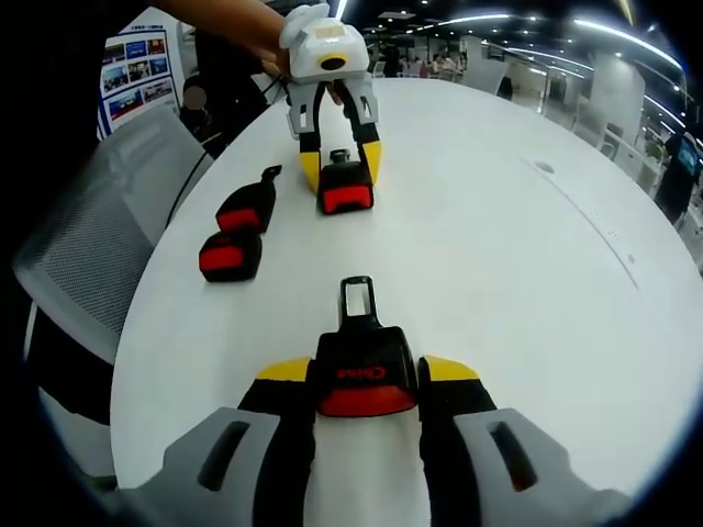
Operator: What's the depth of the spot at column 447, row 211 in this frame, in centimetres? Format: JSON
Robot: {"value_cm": 21.6}
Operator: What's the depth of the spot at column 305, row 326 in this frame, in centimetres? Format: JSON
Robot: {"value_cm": 14.7}
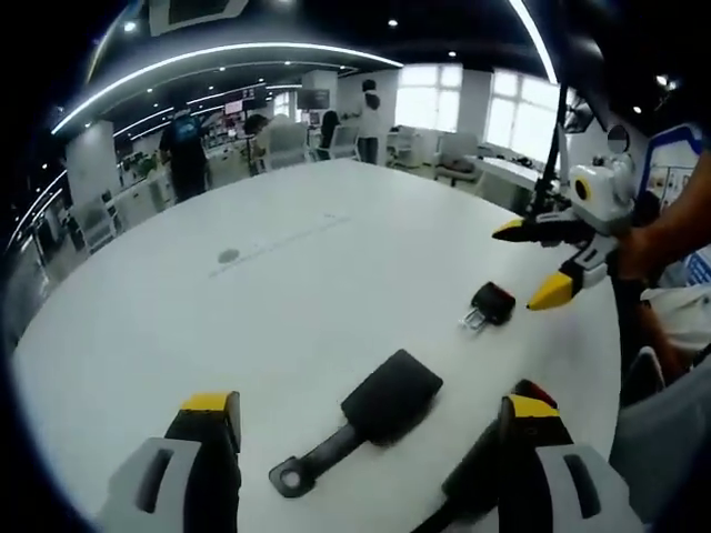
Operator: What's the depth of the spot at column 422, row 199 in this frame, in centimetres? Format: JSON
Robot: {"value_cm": 61.9}
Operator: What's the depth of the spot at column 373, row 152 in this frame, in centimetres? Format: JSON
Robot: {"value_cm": 375.4}
